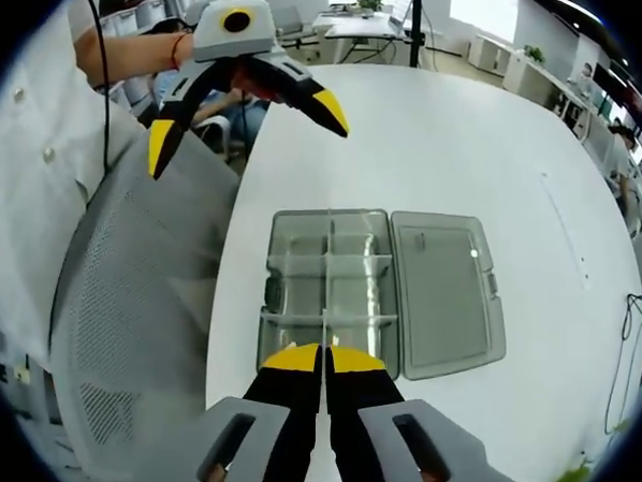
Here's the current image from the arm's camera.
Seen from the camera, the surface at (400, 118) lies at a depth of 377 millimeters.
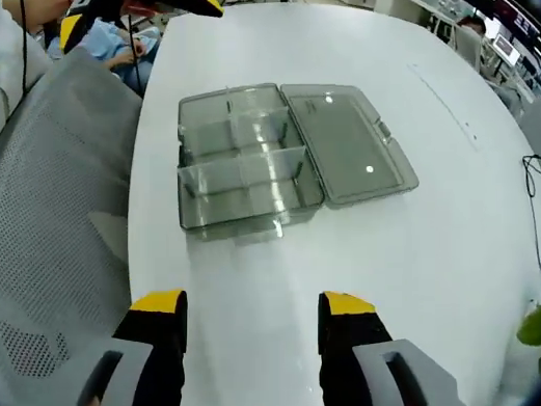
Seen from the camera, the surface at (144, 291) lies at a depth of 175 millimeters.
